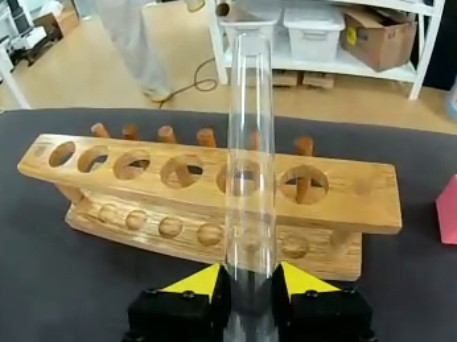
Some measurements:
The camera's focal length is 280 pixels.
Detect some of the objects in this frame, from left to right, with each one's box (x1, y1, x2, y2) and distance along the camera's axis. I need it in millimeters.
wooden test tube rack: [18, 133, 402, 280]; 124 mm
white plastic storage bin: [221, 1, 283, 51]; 1321 mm
white metal shelf: [223, 32, 416, 83]; 1390 mm
white plastic storage bin: [284, 5, 345, 63]; 1257 mm
cardboard box: [341, 8, 417, 71]; 1181 mm

